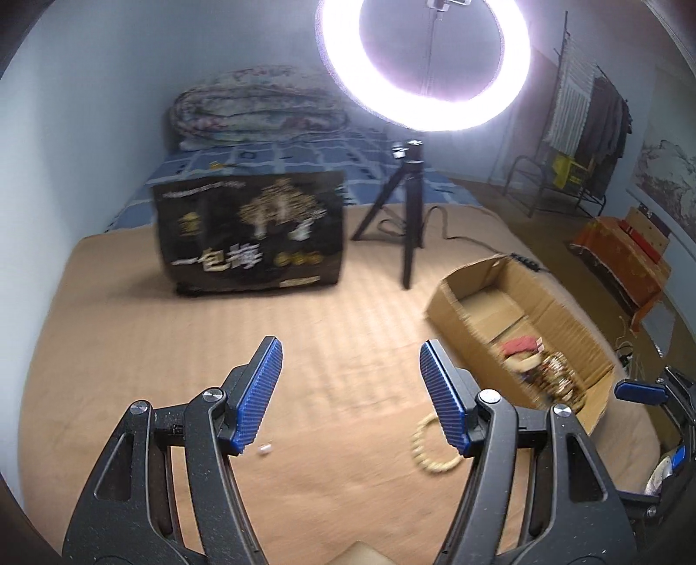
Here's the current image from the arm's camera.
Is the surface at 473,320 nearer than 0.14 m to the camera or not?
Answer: no
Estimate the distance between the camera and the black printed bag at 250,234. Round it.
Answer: approx. 0.30 m
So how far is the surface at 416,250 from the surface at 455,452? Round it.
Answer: approx. 0.33 m
